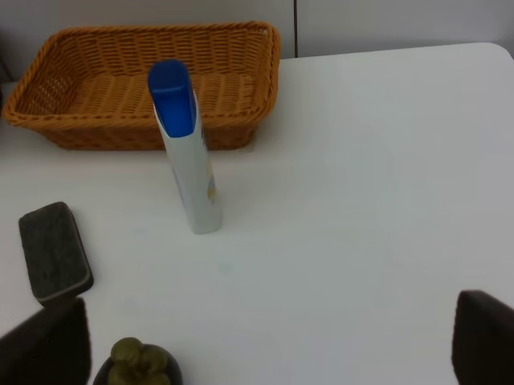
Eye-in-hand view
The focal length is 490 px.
> If you cut the photo vertically between the white bottle at (x=185, y=148) and the eraser, would the eraser be on the right-hand piece?
1. yes
2. no
2. no
> Which way should the camera turn, left or right, for the eraser to still be visible after whatever is at the centre of the current view has left the frame?
1. right
2. left
2. left
> For the slowest grab of the dark fruit at (x=137, y=362), should the gripper parked at the right or left edge of the picture be used?
1. right
2. left
1. right
> If the robot must leave behind whichever item appears nearer the top of the photo, which of the white bottle at (x=185, y=148) or the eraser does it take?
1. the white bottle
2. the eraser
2. the eraser
